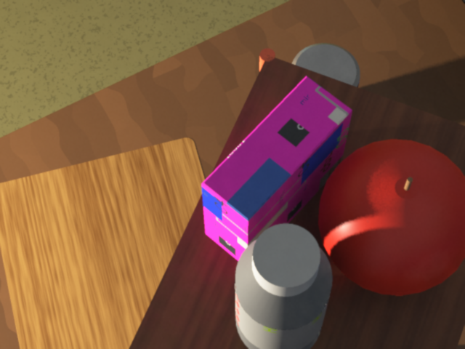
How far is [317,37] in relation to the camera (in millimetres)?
1150

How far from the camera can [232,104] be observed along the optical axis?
3.664 feet

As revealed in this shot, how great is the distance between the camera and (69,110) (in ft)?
3.659

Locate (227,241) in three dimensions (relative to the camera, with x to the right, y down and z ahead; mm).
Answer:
(-2, 35, 553)

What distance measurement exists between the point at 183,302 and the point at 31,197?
0.547 meters

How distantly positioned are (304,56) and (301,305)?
0.550 m

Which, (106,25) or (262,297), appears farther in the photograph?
(106,25)

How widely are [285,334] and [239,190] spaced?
0.072m

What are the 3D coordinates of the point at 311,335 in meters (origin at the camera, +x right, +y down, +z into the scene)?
(0.039, 0.079, 0.521)

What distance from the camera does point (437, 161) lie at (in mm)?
518

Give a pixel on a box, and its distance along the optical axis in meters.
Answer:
(276,167), 0.515 meters

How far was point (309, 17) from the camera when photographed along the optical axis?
1161 mm

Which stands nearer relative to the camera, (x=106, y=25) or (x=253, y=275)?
(x=253, y=275)

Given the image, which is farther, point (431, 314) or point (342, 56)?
point (342, 56)

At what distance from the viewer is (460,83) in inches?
44.32

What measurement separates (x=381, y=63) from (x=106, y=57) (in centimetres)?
109.0

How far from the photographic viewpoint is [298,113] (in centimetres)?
52.7

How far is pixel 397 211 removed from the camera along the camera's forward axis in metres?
0.502
